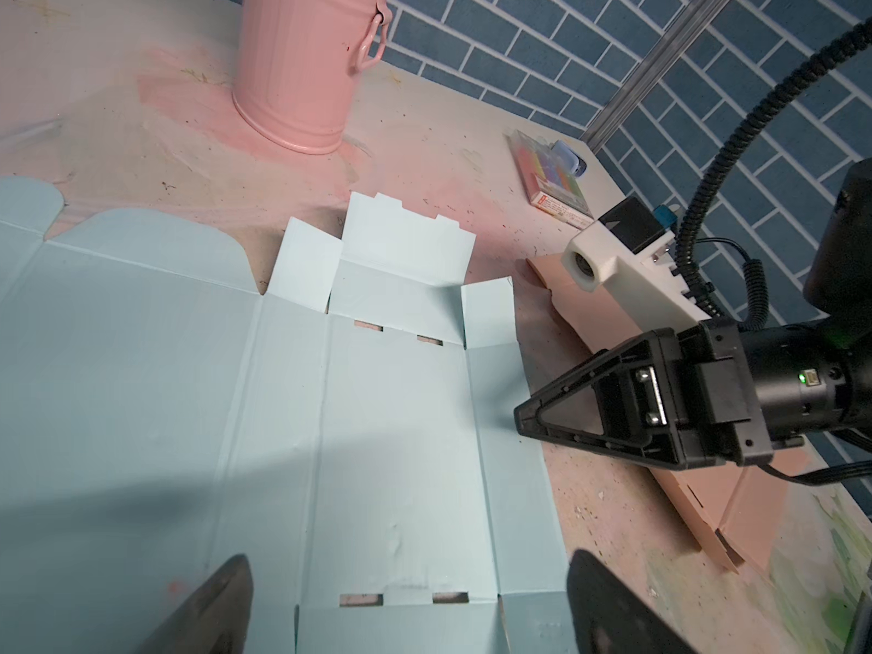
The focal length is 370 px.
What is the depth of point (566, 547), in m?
0.235
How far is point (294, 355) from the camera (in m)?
0.214
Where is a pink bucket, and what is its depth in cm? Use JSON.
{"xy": [306, 40], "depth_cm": 24.9}
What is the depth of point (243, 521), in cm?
16.3
